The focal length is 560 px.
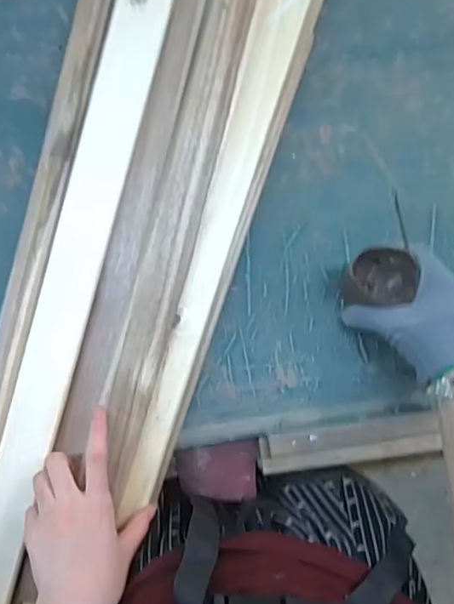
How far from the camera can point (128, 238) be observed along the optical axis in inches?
17.81

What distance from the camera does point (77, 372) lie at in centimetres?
43.9

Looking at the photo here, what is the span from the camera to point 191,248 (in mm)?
461

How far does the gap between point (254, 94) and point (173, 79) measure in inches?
2.57

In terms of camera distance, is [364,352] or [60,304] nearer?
[60,304]

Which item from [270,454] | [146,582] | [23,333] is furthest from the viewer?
[270,454]

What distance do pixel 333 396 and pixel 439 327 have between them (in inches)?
4.16

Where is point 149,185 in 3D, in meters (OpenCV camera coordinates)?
(-0.063, -0.086, 0.459)

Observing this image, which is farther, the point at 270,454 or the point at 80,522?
the point at 270,454

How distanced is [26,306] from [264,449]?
245 millimetres

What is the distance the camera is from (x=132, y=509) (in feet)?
1.420

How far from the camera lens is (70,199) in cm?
45.0

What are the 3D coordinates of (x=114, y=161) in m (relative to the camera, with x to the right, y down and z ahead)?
(-0.088, -0.103, 0.451)

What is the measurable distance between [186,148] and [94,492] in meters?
0.272

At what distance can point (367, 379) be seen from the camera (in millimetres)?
504

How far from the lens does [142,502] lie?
437 mm

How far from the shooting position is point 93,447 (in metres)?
0.402

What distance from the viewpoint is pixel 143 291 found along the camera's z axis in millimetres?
439

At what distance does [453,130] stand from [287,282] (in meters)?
0.195

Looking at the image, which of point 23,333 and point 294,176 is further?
point 294,176

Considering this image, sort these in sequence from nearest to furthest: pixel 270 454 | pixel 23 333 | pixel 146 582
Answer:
pixel 146 582, pixel 23 333, pixel 270 454

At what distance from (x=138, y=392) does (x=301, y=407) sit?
15.2cm

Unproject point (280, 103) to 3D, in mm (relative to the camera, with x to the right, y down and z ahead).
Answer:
(42, -155, 500)
